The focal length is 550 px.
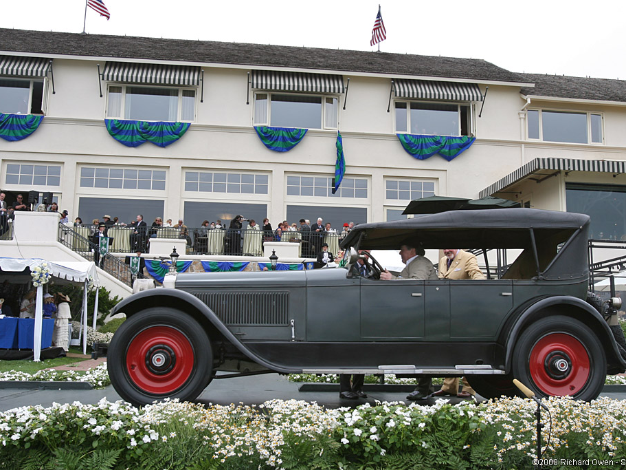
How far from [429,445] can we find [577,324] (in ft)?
8.63

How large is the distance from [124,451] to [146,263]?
52.8ft

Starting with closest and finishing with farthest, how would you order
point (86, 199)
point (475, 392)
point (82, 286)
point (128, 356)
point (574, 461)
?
point (574, 461) → point (128, 356) → point (475, 392) → point (82, 286) → point (86, 199)

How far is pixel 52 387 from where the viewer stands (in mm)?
7837

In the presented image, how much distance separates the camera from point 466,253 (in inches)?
274

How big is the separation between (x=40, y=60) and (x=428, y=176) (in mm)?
17300

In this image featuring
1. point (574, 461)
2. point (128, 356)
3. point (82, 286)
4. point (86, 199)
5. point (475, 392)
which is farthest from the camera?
point (86, 199)

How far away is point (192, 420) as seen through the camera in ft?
14.3

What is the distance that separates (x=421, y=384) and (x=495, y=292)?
1.44 meters

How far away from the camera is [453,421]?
13.8ft

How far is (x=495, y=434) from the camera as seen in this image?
13.3 feet

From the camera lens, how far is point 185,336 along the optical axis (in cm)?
571

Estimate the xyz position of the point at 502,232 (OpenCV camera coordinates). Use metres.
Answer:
(2.20, -0.03, 6.36)

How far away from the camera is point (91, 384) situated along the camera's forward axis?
7.67 meters

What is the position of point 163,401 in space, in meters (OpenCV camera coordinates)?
(-1.43, 1.60, 5.34)

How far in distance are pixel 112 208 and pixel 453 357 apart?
797 inches

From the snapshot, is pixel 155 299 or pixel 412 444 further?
pixel 155 299

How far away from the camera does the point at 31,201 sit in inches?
794

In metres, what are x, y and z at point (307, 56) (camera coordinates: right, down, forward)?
(-0.26, -8.44, 26.18)

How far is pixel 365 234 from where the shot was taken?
246 inches

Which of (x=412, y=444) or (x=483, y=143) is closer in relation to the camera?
(x=412, y=444)

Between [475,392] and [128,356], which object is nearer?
[128,356]

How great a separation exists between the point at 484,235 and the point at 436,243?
0.66 meters
